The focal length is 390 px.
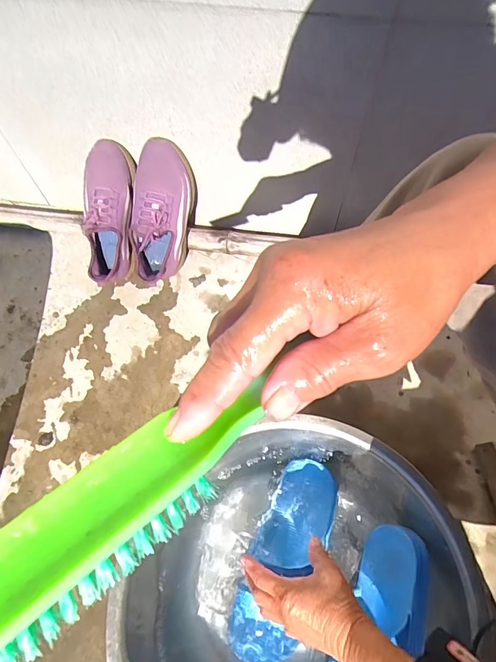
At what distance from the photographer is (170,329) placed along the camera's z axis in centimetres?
71.4

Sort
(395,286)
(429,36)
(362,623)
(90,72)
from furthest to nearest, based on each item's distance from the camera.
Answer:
(90,72) > (429,36) > (362,623) > (395,286)

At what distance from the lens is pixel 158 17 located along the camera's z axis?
0.449m

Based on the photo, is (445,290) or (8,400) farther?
(8,400)

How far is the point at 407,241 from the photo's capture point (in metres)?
0.147

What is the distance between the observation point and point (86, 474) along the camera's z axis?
0.144 meters

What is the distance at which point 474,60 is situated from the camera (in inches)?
17.91

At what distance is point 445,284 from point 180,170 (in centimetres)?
56.1

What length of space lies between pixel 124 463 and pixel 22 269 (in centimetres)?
76.0

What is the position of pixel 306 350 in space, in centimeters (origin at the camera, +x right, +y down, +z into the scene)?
(2.3, 0.8, 15.4)

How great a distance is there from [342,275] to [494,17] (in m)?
0.474

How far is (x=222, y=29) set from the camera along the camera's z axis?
452 millimetres

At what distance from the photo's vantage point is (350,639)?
35.9cm

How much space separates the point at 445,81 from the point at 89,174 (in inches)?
21.20

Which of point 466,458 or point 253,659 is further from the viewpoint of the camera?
point 466,458

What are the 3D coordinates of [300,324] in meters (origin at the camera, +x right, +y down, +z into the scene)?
(0.019, -0.002, 0.142)

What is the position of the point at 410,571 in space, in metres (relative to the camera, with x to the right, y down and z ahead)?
(0.196, 0.291, 0.467)

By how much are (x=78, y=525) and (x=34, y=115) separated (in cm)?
69.0

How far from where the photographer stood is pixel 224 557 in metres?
0.511

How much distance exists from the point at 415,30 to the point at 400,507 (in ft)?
1.900

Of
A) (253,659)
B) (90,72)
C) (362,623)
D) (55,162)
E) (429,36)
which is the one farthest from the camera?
(55,162)

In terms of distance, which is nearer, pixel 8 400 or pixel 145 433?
pixel 145 433

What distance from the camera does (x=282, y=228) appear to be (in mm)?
756
